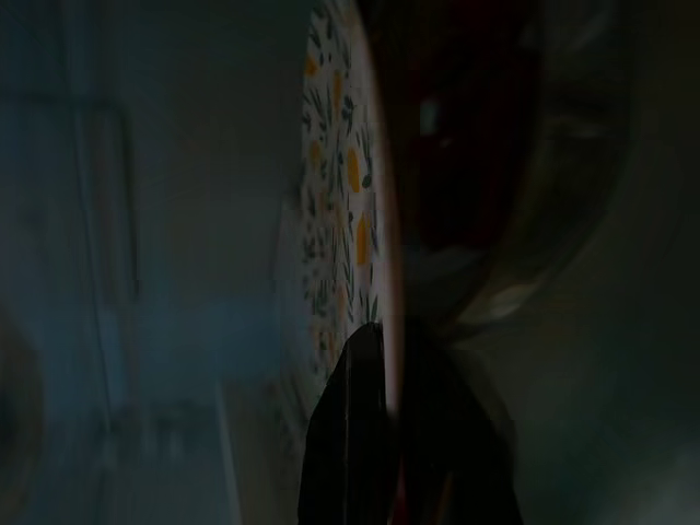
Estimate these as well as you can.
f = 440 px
In this photo, does the surface at [315, 424] lie less than 0.05 m from the point the shot was taken from?
=> no
In this photo, does the surface at [304, 463] lie less than 0.04 m from the point the shot was taken from?
=> no
In this photo, does the surface at [373, 331] lie less than 0.04 m from the point the shot was taken from?
=> no
In this photo, does the surface at [315, 313] lie less than 0.4 m from the point the shot was taken from?
=> yes
In this photo, does the surface at [364, 334] lie less than 0.05 m from the point the shot was taken from?
=> no
